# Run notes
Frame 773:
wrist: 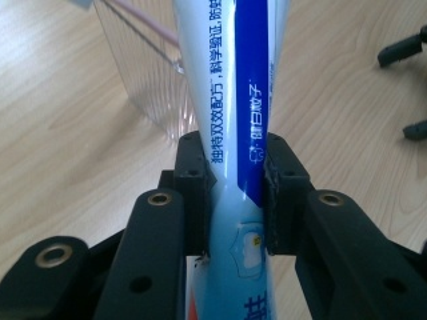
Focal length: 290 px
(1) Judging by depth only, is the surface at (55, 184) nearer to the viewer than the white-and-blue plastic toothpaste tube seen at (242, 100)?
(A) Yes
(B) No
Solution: B
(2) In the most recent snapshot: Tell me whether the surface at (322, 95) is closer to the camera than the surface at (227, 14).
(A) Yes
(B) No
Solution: B
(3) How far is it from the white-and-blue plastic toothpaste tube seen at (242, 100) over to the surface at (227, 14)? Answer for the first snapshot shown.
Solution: 25 mm.
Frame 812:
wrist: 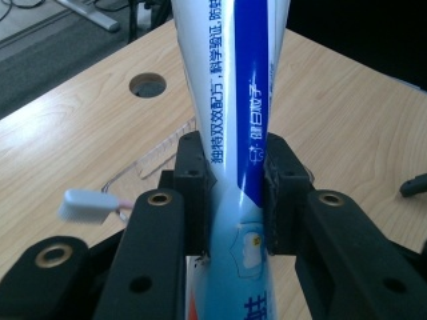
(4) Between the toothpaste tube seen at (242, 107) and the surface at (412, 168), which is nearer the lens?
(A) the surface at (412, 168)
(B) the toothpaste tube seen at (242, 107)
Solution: B
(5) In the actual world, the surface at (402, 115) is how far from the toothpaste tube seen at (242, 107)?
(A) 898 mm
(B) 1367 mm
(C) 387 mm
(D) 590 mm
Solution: C
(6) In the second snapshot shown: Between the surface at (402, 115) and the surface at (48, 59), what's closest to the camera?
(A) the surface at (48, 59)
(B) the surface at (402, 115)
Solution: B
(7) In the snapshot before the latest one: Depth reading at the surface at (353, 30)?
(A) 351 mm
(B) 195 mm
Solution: A
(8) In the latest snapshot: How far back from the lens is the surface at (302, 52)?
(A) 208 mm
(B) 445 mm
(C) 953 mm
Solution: B
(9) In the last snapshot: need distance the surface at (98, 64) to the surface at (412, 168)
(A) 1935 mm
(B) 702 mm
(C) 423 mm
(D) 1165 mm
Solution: C
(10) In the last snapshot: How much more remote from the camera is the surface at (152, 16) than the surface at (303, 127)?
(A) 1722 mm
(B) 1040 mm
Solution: B
